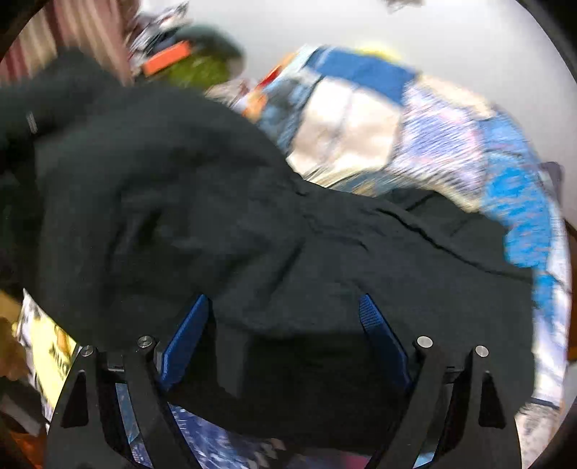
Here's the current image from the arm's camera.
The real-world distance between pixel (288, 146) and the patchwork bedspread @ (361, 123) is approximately 139 mm.
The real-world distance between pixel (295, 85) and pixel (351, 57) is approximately 189 mm.
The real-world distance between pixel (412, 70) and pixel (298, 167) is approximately 416 mm.
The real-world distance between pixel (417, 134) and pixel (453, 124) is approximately 107 mm.
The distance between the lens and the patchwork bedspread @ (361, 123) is 328 mm.
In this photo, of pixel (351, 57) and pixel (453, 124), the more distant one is pixel (351, 57).
